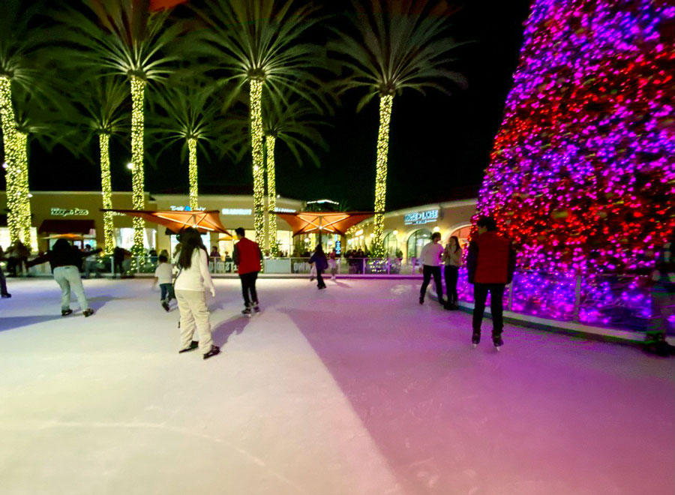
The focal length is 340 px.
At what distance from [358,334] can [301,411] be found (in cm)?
261

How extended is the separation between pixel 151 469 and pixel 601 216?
6636mm

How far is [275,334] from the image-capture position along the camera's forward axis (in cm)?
548

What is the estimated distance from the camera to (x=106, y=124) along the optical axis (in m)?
20.4

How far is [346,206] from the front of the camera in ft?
108

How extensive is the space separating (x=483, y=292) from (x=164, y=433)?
395 cm

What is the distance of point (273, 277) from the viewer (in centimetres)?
1570

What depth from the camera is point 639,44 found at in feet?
17.1

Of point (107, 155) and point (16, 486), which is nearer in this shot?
point (16, 486)

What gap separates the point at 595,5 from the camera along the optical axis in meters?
5.70

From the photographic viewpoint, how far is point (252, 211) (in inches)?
1205

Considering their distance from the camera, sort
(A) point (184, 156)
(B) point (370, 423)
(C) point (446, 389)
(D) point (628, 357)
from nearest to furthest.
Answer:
(B) point (370, 423), (C) point (446, 389), (D) point (628, 357), (A) point (184, 156)

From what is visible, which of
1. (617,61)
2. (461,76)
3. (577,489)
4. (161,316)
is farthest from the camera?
(461,76)

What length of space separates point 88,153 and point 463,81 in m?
30.6

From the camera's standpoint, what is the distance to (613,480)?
2109 mm

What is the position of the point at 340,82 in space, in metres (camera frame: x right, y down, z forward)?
(0.13, -7.99, 16.50)

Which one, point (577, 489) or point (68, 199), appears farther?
point (68, 199)

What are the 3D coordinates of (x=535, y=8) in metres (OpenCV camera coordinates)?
(3.87, -4.67, 6.68)

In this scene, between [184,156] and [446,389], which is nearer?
[446,389]

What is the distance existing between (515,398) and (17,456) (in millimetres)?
3935

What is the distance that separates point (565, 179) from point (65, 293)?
9.61 metres

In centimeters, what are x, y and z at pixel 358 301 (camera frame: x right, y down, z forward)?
(56, 140, 892)

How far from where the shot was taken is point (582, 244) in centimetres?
575
